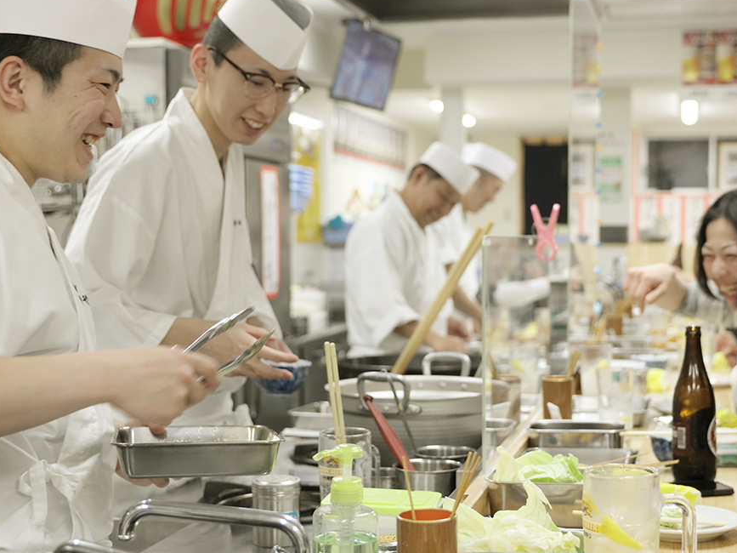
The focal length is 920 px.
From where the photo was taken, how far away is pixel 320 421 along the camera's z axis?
2.12m

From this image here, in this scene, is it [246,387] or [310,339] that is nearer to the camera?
[246,387]

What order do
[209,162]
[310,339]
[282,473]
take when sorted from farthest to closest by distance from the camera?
[310,339] > [209,162] > [282,473]

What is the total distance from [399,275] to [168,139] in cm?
253

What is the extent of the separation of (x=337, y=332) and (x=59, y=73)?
555cm

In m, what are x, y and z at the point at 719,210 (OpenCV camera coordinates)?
(1.17, -0.22, 2.99)

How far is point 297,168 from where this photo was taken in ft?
26.3

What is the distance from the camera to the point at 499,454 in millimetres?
1616

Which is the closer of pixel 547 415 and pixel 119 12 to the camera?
pixel 119 12

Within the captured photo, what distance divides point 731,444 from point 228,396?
4.20ft

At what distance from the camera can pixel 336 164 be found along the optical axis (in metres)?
9.20

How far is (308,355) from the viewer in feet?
20.2

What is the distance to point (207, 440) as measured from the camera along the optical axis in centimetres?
139

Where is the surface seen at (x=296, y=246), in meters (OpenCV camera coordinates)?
(-0.65, -0.28, 8.58)

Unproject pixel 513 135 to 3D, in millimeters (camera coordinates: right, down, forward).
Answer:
(2140, -2083, 13515)

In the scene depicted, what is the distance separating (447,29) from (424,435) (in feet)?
21.9

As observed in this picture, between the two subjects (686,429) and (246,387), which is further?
(246,387)

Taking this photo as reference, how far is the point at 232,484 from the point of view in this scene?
73.7 inches

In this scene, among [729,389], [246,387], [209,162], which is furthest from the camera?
[246,387]

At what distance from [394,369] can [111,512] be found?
81cm

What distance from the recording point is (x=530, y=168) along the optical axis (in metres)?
13.5

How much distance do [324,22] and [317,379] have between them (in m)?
3.31

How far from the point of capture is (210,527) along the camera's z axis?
1590mm
